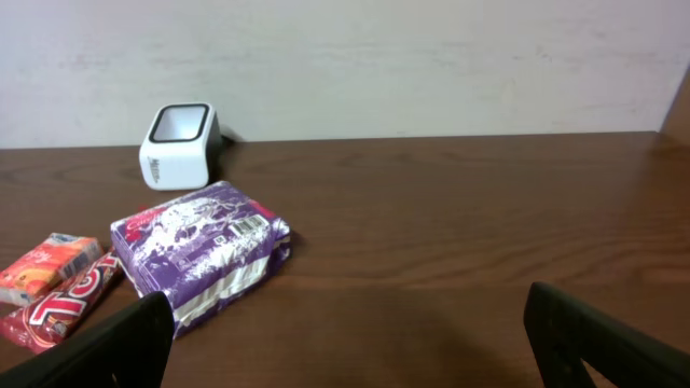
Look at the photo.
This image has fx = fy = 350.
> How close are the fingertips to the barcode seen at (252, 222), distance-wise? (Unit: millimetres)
230 millimetres
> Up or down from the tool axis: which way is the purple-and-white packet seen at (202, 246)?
down
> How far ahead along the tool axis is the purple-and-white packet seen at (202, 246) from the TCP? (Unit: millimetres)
165 millimetres
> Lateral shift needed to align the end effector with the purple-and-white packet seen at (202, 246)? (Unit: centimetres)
11.3 centimetres to the left
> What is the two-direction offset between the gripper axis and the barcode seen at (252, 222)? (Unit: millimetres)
80 millimetres to the left / 82 millimetres down
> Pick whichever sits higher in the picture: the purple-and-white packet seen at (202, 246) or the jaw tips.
the purple-and-white packet seen at (202, 246)
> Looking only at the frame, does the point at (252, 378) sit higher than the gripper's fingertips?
no
